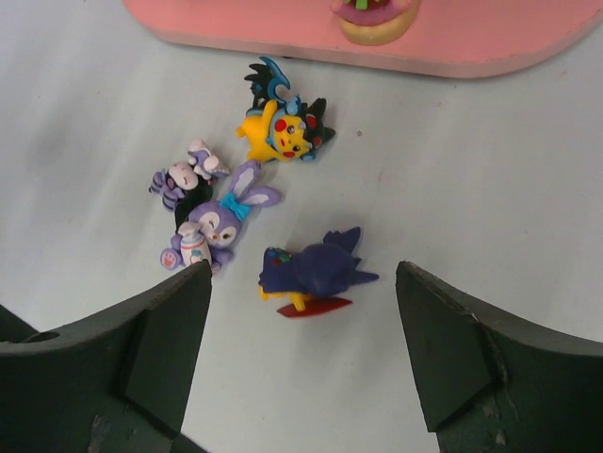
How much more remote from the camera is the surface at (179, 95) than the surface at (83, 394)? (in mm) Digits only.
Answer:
252
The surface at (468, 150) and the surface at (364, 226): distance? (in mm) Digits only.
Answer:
84
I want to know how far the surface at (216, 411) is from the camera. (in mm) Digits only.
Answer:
257
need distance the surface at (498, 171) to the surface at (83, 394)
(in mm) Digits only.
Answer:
242
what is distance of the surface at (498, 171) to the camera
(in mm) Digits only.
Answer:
232
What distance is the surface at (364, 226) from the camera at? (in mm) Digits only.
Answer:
250
